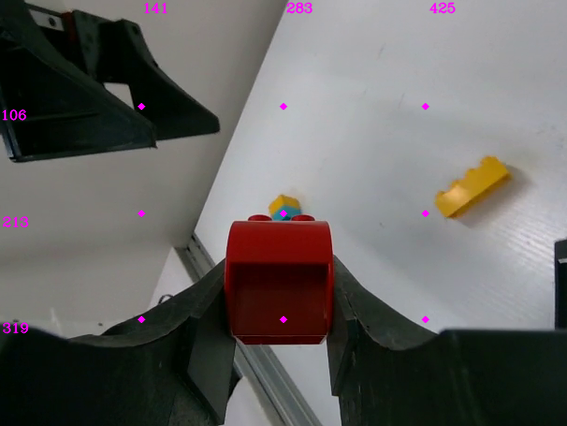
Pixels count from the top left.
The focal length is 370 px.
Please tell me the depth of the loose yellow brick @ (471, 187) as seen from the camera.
32.1 cm
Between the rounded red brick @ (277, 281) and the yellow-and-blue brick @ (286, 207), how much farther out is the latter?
41.4 cm
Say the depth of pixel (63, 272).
76.4 cm
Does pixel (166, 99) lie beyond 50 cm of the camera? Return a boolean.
false
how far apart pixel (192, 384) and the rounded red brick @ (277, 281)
3.7 cm
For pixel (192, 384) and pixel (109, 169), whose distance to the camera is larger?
pixel (109, 169)
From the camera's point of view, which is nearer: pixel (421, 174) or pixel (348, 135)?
pixel (421, 174)
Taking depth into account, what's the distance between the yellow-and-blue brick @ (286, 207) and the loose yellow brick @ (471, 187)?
25.9 cm
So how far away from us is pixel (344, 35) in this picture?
53.8 cm
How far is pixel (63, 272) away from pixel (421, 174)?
72.7 cm
